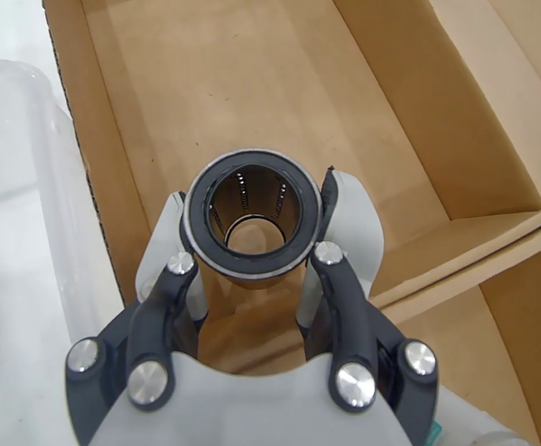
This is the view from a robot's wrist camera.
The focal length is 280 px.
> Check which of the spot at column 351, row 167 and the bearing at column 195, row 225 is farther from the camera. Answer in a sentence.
Of the spot at column 351, row 167 and the bearing at column 195, row 225, the one farther from the camera is the spot at column 351, row 167.
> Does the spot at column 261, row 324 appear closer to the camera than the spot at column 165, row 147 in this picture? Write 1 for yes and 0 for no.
1
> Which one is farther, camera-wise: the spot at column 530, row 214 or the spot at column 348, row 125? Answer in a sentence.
Given the spot at column 530, row 214 and the spot at column 348, row 125, the farther one from the lens is the spot at column 348, row 125.
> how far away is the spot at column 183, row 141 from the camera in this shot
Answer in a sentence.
From where the picture was taken, the spot at column 183, row 141 is about 19.3 centimeters away.
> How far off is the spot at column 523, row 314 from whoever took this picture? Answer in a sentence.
The spot at column 523, row 314 has a depth from the camera of 17.5 centimeters.
